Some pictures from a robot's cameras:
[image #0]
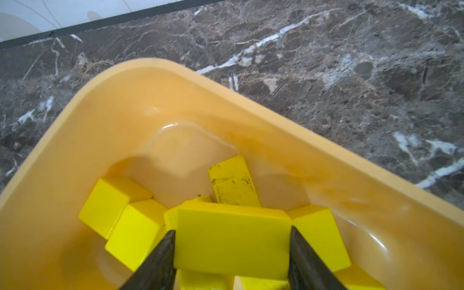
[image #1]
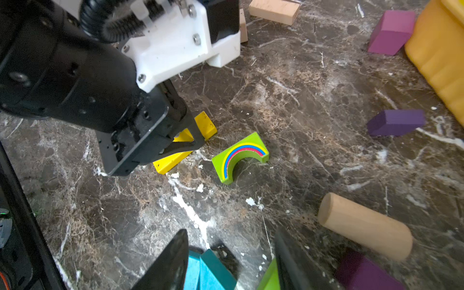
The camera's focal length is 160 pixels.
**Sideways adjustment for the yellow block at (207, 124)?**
Left: 0.032m.

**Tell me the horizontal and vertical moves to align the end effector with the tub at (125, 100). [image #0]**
Left: 0.072m, up: 0.063m.

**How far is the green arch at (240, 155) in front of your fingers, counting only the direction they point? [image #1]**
0.097m.

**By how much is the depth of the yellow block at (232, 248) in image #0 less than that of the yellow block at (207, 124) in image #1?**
0.126m.

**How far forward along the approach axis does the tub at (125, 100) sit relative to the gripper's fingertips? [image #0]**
0.047m.

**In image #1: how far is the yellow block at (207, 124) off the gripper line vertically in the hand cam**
Up: 0.015m.

